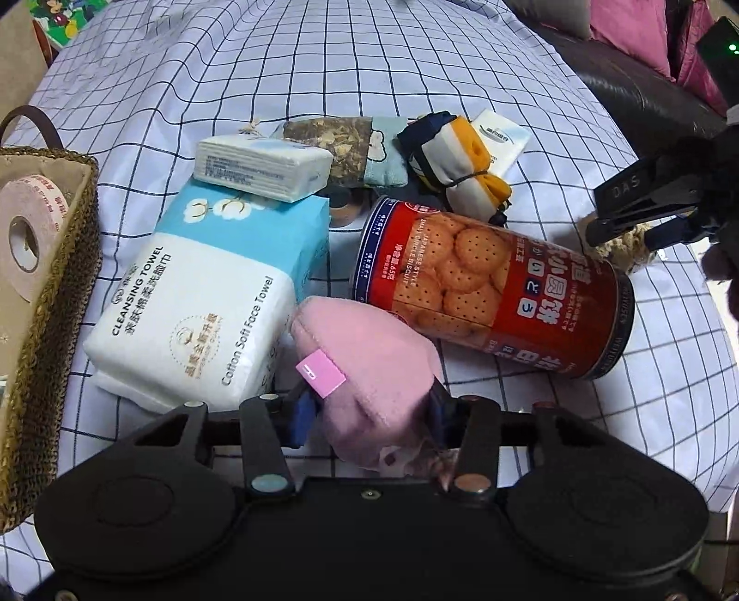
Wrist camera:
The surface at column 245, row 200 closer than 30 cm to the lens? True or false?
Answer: True.
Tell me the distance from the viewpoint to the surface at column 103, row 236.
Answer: ~20.4 cm.
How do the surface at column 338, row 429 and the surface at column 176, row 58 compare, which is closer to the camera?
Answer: The surface at column 338, row 429.
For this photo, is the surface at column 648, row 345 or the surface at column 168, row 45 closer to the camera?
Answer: The surface at column 648, row 345.
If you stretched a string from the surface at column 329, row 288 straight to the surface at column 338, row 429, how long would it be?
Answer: ~11.9 cm.
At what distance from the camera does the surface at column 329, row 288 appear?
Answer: ~22.4 cm.
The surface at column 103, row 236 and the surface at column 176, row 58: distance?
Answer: ~20.4 cm.
